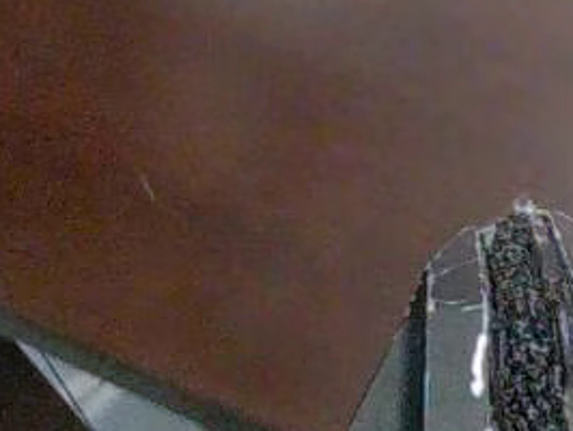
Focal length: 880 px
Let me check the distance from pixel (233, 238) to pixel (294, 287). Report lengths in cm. around 2.3 cm
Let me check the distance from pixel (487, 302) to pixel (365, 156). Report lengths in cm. around 14.7 cm
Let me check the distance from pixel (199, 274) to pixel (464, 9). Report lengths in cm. around 11.8 cm
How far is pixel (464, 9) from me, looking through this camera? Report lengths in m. around 0.266 m
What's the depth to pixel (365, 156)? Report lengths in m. around 0.231 m
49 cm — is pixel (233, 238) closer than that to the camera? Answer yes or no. yes
